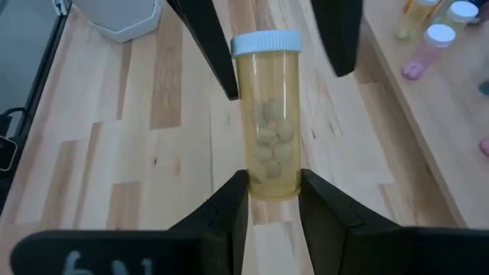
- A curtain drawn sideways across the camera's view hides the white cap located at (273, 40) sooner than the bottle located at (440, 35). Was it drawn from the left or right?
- left
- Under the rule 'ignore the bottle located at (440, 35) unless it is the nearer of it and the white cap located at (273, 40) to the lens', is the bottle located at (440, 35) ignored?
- yes
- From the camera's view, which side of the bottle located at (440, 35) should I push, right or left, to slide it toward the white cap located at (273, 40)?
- right
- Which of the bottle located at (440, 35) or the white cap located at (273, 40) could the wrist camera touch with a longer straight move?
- the bottle
